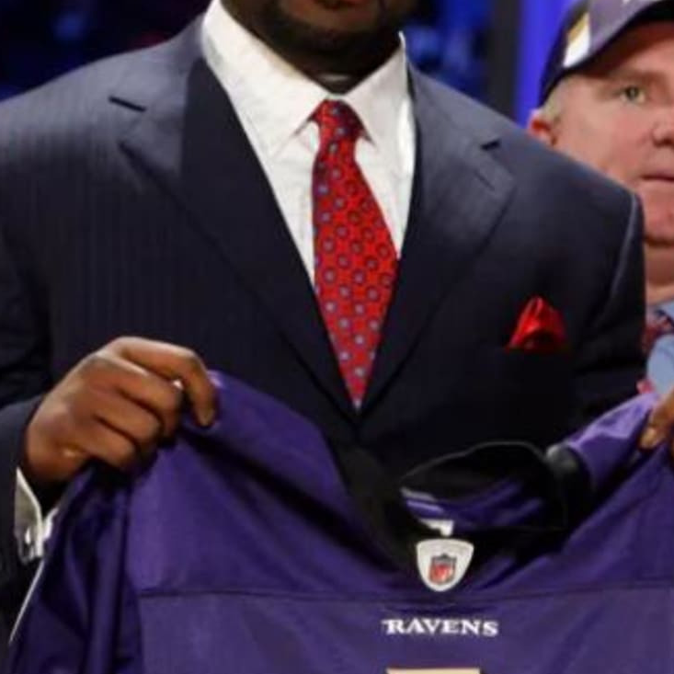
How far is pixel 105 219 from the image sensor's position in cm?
613

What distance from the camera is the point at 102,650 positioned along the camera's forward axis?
5.72m

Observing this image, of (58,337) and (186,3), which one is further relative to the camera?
(186,3)

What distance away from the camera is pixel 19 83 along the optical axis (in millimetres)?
16894

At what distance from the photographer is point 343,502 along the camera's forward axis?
5.80 m

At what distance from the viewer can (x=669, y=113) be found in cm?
814

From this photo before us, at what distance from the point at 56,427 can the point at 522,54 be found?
30.8 ft

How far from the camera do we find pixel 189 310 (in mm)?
6130

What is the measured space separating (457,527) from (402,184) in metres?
0.64

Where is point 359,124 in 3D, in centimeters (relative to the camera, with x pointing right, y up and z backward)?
(2, 20, -639)

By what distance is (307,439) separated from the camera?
5.79 m

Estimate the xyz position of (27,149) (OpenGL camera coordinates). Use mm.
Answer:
(-279, 169, -6146)

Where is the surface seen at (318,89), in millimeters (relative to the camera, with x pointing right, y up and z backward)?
(-17, 231, -6366)

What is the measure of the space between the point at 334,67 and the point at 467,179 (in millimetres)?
168

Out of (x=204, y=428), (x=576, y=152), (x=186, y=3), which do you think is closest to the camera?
(x=204, y=428)

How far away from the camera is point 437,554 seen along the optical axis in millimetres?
5857

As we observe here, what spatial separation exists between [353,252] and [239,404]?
0.54m

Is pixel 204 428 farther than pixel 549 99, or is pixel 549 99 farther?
pixel 549 99

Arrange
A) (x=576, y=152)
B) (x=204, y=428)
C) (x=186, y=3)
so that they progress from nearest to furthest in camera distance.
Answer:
(x=204, y=428) → (x=576, y=152) → (x=186, y=3)

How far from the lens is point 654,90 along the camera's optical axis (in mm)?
8214

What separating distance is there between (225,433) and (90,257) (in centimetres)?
43

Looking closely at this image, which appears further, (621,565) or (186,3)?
(186,3)

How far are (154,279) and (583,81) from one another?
7.28ft
